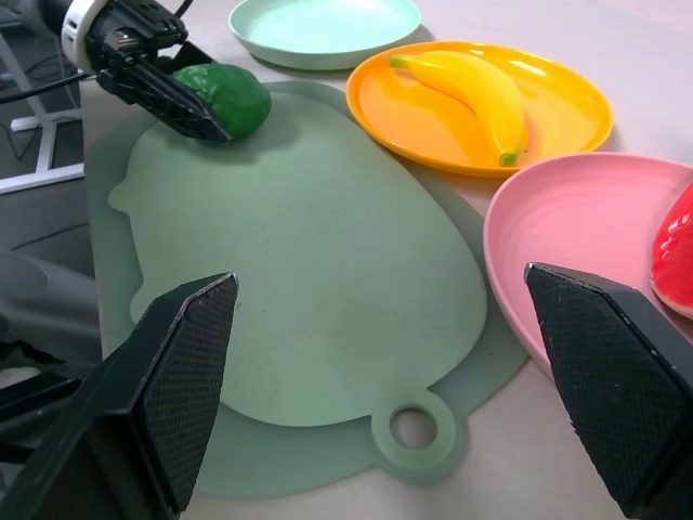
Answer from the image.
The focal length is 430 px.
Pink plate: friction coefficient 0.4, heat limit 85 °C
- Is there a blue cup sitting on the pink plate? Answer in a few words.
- No, there isn't.
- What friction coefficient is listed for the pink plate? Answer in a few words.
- It is 0.4
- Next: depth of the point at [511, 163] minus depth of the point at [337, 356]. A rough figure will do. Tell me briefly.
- Depth difference is 9 cm.
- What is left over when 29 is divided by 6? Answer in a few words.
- A remainder of 5
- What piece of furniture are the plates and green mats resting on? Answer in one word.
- Table
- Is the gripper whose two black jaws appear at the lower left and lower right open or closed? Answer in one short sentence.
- The gripper is open.
